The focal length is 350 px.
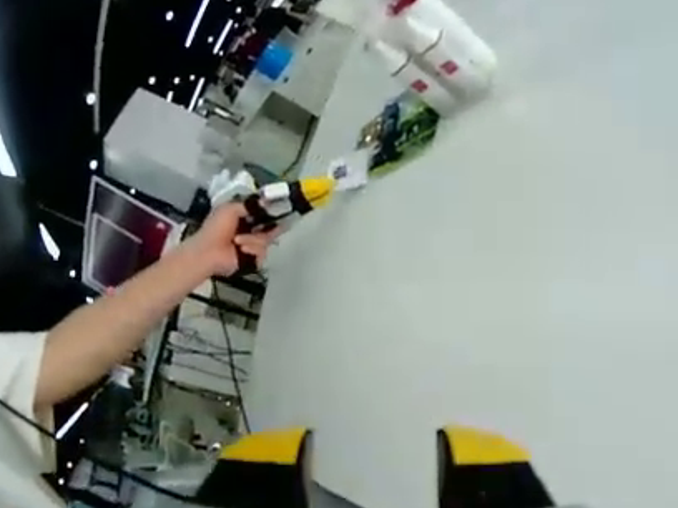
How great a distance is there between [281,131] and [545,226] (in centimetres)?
391.8

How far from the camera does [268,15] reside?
3715 mm

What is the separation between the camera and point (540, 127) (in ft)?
0.768

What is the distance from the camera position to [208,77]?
4.640 meters

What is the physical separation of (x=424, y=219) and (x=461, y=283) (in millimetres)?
88

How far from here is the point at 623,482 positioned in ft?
0.317

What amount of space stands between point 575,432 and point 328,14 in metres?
0.411

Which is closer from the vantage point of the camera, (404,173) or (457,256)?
(457,256)

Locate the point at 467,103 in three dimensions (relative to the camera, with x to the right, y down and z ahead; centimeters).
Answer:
(13.4, -16.3, 32.9)

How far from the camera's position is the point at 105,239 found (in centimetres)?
68.9

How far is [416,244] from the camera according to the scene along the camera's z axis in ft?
1.035

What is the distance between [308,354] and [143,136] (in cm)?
478.1

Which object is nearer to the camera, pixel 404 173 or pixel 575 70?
pixel 575 70

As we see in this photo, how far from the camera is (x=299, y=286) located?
0.512 meters

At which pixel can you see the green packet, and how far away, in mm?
[404,136], 410 mm

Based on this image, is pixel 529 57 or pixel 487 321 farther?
pixel 529 57

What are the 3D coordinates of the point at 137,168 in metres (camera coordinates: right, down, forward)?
(-2.788, -1.201, 4.110)

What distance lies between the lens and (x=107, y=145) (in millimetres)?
3758

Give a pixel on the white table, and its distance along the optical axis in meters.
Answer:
[612, 269], 0.152 meters
